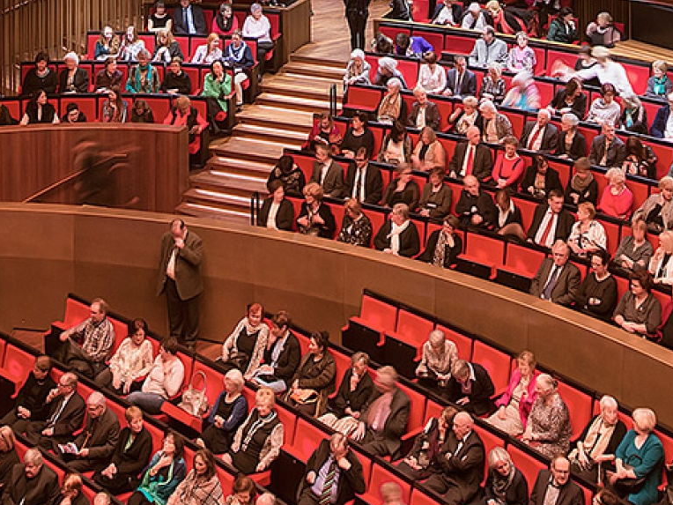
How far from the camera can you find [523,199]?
864 centimetres

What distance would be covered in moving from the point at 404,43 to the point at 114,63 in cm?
254

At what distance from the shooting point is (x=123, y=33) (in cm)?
1291

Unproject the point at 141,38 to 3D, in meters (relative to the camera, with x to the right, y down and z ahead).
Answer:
(-1.85, -2.03, 12.69)

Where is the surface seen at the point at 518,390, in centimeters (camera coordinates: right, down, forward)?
(93, 70, 683)

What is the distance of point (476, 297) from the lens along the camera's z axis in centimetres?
775

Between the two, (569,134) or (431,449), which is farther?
(569,134)

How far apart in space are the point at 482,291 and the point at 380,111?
2962 millimetres

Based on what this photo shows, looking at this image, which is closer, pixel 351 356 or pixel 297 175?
pixel 351 356

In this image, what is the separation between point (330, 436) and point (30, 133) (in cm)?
432

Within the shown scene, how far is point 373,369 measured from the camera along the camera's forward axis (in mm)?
7130

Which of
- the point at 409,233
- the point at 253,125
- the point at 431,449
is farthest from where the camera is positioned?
the point at 253,125

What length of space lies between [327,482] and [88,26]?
8.00 m

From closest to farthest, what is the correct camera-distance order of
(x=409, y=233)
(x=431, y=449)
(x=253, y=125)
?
(x=431, y=449) < (x=409, y=233) < (x=253, y=125)

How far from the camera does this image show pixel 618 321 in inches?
287

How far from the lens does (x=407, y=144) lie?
31.6 ft

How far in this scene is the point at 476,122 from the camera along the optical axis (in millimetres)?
9981

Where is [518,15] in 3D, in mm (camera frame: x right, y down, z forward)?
(1817, -2368, 13420)

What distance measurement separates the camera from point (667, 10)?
42.0 ft

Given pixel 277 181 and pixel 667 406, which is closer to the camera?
pixel 667 406

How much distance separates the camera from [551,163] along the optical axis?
9.17 meters

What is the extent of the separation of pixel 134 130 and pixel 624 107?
143 inches

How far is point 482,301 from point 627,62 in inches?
164
